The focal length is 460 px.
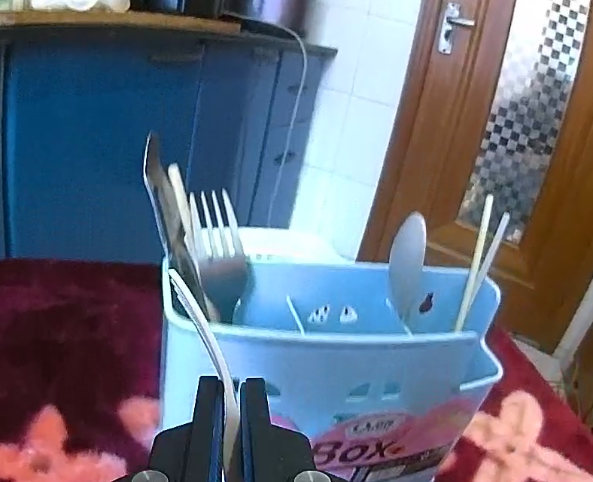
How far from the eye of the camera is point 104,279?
42.6cm

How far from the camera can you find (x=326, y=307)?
0.256 m

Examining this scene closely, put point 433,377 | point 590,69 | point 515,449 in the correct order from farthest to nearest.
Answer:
1. point 590,69
2. point 515,449
3. point 433,377

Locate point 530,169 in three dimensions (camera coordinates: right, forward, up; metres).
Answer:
(0.804, 1.437, 0.251)

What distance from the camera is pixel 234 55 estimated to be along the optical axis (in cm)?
99.1

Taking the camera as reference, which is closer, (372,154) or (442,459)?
(442,459)

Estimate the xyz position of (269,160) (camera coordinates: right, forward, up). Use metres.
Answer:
(-0.078, 1.394, 0.242)

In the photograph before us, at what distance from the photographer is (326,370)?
192 mm

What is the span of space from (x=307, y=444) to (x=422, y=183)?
1572 millimetres

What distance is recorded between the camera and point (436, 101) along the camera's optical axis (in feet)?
4.825

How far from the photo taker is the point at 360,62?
1524 mm

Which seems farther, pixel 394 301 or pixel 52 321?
pixel 52 321

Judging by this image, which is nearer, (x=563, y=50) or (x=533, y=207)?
(x=563, y=50)

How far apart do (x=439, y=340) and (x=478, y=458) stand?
0.602ft

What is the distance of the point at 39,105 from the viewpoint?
0.548 metres

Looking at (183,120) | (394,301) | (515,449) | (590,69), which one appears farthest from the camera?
(590,69)

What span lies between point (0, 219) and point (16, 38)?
9.78 inches

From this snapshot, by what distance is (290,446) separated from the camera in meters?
0.090

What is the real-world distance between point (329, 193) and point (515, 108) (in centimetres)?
75.1

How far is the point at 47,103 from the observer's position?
558 millimetres

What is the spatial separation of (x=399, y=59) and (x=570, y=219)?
2.620ft

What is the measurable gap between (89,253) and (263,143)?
26.72 inches

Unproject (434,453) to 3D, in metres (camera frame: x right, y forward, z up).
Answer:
(0.089, 0.259, -0.129)
